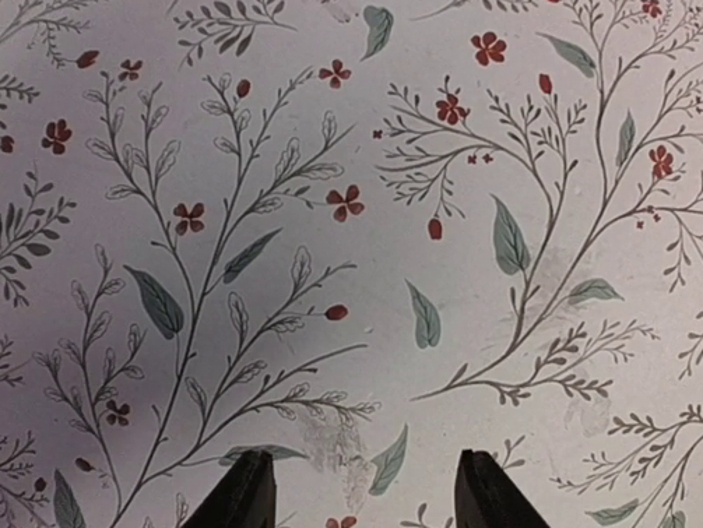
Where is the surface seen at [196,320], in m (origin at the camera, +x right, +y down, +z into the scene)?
(-0.060, 0.022, 0.179)

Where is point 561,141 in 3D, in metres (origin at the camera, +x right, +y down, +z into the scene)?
(0.089, -0.051, 0.184)

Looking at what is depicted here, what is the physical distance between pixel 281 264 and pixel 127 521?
0.441 feet

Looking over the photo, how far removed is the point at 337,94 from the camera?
0.604ft

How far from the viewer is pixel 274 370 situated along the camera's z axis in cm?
17.8

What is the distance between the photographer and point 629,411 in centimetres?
17.7

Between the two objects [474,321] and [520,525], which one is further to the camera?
[474,321]

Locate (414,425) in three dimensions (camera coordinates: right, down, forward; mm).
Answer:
(24, 63, 177)

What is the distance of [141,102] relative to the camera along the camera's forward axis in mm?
184

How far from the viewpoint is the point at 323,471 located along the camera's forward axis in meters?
0.176

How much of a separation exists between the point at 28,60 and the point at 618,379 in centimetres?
31.3

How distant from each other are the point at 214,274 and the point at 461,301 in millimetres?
96

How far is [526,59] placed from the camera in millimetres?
186

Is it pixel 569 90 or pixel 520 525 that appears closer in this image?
pixel 520 525

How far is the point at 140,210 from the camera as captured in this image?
0.181 meters

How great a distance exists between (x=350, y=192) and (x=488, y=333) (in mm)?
77

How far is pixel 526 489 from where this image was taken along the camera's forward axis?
0.575 ft

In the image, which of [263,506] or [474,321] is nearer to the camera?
[263,506]

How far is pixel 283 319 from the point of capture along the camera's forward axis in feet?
0.587

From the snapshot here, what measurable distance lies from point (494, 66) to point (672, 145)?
0.096m

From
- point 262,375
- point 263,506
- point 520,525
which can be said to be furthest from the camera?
point 262,375

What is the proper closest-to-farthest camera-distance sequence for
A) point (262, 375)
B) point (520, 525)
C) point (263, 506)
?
point (520, 525), point (263, 506), point (262, 375)

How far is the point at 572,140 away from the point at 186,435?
201mm
